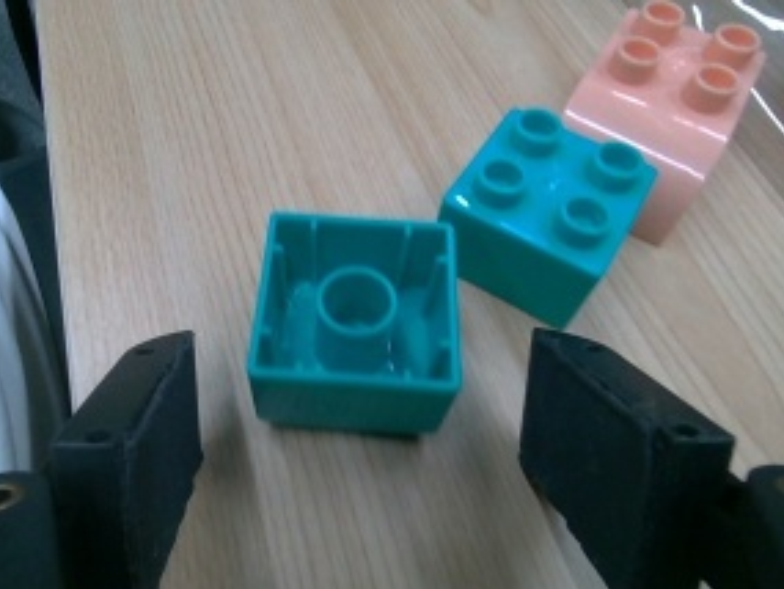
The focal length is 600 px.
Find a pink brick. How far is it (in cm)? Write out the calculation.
Pixel: (680, 83)
Edges: (593, 67), (722, 151)
Size in the image = sqrt((722 - 593)^2 + (151 - 67)^2) = 154 px
True size ≈ 3.1 cm
Distance = focal length * true size / size in the image = 600 * 3.1 / 154 = 12.1 cm
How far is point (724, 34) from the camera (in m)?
0.129
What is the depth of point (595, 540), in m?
0.073
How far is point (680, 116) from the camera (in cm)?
12.1
